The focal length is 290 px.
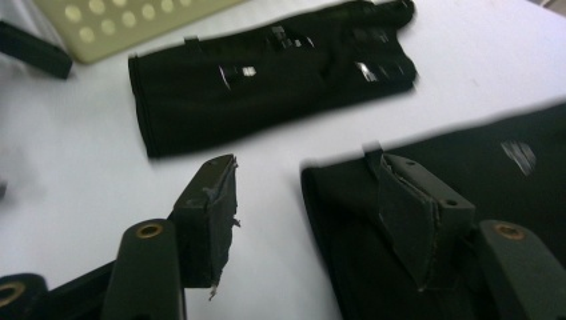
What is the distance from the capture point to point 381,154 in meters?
0.174

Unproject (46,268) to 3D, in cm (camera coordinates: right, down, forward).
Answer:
(-11.6, 5.4, 14.1)

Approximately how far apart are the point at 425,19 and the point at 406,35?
0.031m

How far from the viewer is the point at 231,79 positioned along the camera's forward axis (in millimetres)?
201

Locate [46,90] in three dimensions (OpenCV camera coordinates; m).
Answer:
(-0.166, -0.049, 0.202)

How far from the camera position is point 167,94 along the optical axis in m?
0.194

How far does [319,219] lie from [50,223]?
0.469 feet

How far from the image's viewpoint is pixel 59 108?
0.634 ft

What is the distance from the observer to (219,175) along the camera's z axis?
0.085 meters

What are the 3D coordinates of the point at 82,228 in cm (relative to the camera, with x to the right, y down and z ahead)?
(-10.6, 3.6, 15.2)

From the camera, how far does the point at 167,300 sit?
0.048 m

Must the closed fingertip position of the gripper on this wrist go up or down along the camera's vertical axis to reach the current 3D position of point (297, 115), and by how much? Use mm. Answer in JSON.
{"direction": "up", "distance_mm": 36}

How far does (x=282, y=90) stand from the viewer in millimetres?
197

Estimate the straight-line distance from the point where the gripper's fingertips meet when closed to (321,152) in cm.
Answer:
6.6

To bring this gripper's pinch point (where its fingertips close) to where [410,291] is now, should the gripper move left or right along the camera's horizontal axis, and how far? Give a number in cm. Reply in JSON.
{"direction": "right", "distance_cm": 4.4}

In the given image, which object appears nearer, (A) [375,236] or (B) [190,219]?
(B) [190,219]

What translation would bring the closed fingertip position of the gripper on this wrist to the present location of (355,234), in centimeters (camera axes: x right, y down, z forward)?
(2.8, 3.1, 3.3)

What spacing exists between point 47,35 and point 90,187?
14.6cm

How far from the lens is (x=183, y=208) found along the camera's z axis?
6.8 centimetres

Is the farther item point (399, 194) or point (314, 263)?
point (314, 263)

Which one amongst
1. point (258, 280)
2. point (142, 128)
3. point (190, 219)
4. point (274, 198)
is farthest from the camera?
point (142, 128)

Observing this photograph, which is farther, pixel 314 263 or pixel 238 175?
pixel 238 175

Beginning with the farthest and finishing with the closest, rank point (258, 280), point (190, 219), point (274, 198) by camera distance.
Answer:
point (274, 198) → point (258, 280) → point (190, 219)

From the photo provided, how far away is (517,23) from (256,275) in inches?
11.49

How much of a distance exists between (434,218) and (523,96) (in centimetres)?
19.6

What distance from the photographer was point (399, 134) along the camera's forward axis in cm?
18.4

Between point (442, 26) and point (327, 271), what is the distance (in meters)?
0.225
